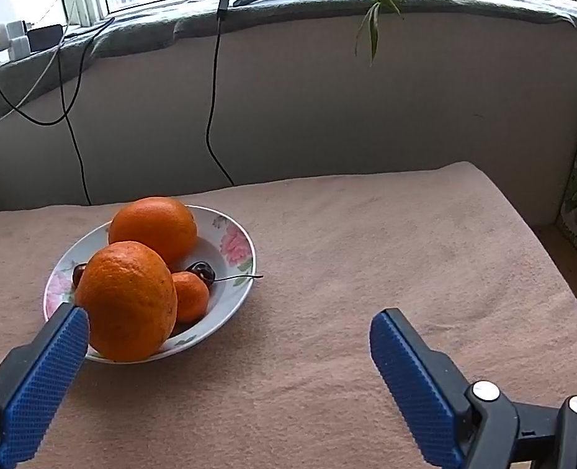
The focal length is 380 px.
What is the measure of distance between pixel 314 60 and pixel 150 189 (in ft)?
1.044

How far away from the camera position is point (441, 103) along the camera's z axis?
532 millimetres

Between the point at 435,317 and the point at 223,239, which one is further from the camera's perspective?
the point at 223,239

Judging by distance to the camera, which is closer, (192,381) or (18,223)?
(192,381)

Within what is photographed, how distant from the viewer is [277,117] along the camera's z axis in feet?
1.719

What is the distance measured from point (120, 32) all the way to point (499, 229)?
527 millimetres

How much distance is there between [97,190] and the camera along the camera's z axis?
0.566 meters

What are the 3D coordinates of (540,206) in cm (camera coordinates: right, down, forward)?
(53.3, -4.6, 67.3)

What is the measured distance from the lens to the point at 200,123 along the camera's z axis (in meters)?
0.518

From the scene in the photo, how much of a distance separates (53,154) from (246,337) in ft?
1.573

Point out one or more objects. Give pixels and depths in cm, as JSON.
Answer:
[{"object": "pink cloth", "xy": [409, 248], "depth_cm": 32.9}, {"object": "small mandarin", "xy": [192, 296], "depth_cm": 26.2}, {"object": "white flowered plate", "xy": [239, 248], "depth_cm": 30.8}]

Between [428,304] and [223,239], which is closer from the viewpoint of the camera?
[428,304]

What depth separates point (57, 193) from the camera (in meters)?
0.569

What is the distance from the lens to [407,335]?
0.098 metres

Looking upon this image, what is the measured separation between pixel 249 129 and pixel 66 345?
0.477m

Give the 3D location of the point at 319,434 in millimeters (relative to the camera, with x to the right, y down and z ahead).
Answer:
(22, 117, 203)

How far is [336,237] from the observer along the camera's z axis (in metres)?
0.352

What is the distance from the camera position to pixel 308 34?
0.463m
